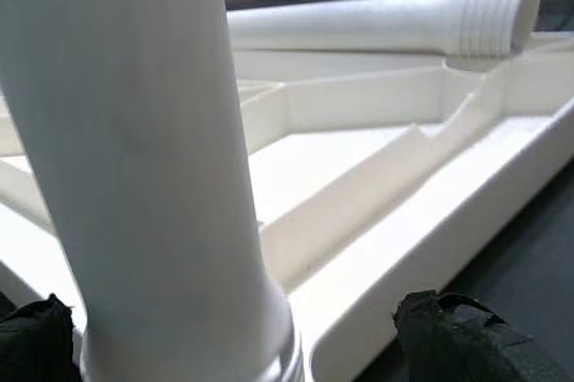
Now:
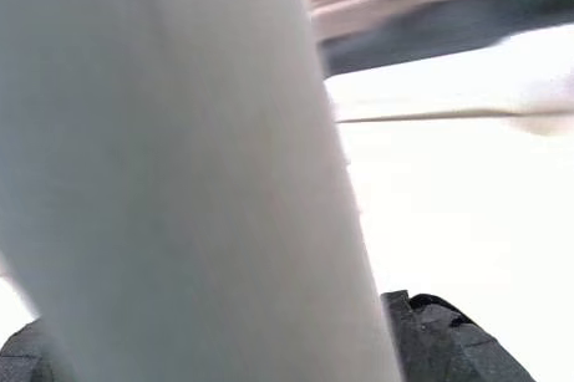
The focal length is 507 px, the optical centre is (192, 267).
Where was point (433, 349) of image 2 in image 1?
on the gripper
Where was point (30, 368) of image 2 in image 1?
on the gripper
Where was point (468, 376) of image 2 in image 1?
on the gripper
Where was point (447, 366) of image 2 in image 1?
on the gripper
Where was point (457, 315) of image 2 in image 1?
on the gripper
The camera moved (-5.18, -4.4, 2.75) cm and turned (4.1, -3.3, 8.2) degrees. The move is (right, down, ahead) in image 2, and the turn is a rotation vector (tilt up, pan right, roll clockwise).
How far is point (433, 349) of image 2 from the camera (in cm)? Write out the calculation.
Same point in image 1: it moves with the camera, so can't triangulate
Estimated depth ≈ 7.5 cm
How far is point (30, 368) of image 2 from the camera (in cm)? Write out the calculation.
Same point in image 1: it moves with the camera, so can't triangulate
Estimated depth ≈ 7.0 cm
